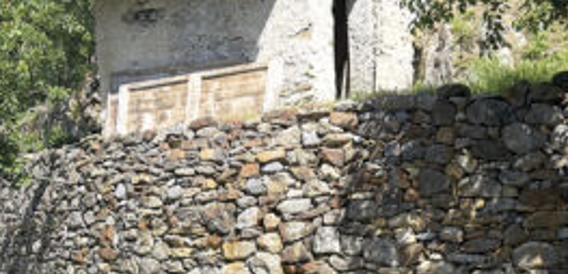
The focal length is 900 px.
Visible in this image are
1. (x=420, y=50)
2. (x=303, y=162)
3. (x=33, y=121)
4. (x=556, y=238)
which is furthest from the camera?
(x=33, y=121)

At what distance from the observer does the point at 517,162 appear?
8264 mm

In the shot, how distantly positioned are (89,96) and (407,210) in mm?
12822

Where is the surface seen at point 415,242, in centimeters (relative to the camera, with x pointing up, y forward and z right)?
(-101, 876, 125)

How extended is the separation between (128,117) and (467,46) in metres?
5.28

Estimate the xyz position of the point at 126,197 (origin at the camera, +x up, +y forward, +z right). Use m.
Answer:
(-0.76, 11.26, -1.99)

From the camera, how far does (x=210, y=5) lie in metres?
13.2

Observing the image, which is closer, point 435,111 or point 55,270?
point 435,111

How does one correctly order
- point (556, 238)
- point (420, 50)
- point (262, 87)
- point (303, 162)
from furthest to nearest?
point (420, 50) → point (262, 87) → point (303, 162) → point (556, 238)

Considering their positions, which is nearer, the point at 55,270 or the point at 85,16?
the point at 55,270

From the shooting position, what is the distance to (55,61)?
1922cm

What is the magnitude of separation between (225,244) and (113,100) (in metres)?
4.67

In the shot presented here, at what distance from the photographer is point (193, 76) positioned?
12419mm

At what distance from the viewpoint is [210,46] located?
13271 millimetres

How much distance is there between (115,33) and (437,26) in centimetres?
505

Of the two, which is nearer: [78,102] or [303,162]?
[303,162]

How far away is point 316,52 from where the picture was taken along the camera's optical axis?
12036mm

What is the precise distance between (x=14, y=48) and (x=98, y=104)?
21.6 ft

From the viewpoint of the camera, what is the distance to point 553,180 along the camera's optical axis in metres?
8.11

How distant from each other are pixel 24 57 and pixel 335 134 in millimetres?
5882

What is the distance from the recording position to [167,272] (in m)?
10.6

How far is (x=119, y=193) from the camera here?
1137 cm

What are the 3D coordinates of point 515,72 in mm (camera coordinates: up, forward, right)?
(618, 8799, 2191)
